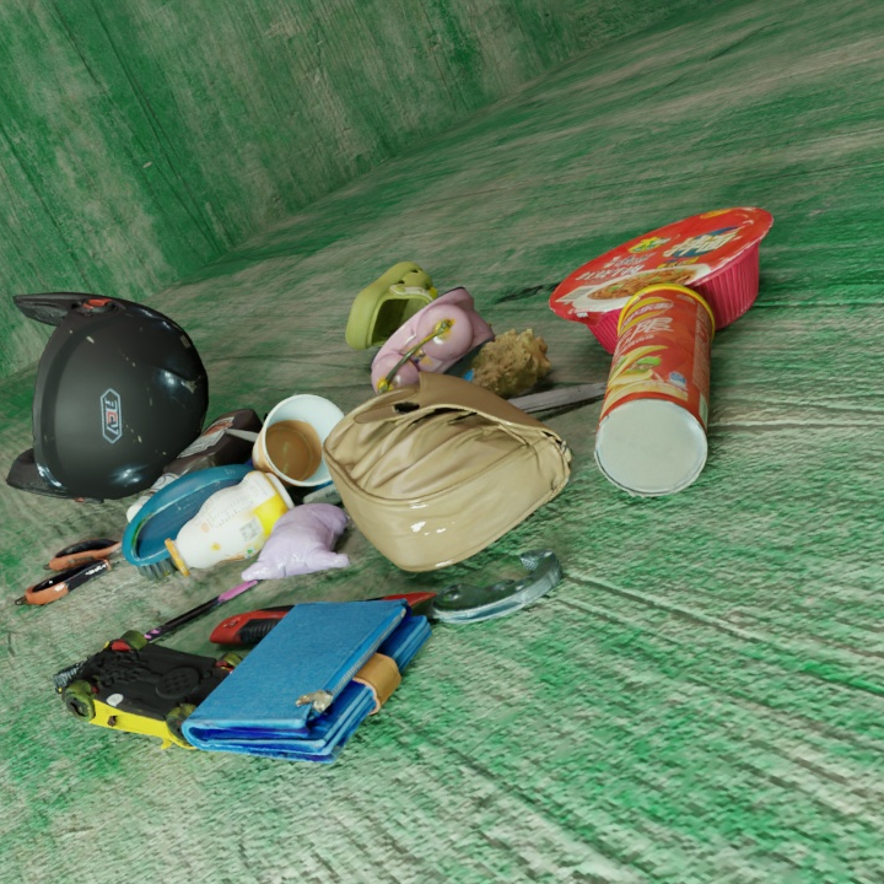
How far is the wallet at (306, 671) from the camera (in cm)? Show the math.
Edges: (182, 732), (429, 625)
Real size across the line of sight ≈ 16.1 cm
Apparent size = √((429 - 182)² + (732 - 625)²) = 269 px
Focal length ≈ 1130 px
Distance = focal length × real size / apparent size = 1130 × 16.1 / 269 = 67.6 cm
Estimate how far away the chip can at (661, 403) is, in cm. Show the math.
Edges: (661, 283), (649, 497)
Real size across the line of sight ≈ 15.0 cm
Apparent size = √((661 - 649)² + (497 - 283)²) = 214 px
Distance = focal length × real size / apparent size = 1130 × 15.0 / 214 = 79.2 cm
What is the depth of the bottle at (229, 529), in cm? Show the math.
Edges: (277, 478), (182, 574)
Real size across the line of sight ≈ 11.4 cm
Apparent size = √((277 - 182)² + (574 - 478)²) = 135 px
Distance = focal length × real size / apparent size = 1130 × 11.4 / 135 = 95.4 cm
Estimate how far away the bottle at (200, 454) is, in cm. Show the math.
Edges: (126, 512), (251, 450)
Real size across the line of sight ≈ 14.8 cm
Apparent size = √((251 - 126)² + (512 - 450)²) = 140 px
Distance = focal length × real size / apparent size = 1130 × 14.8 / 140 = 119.5 cm
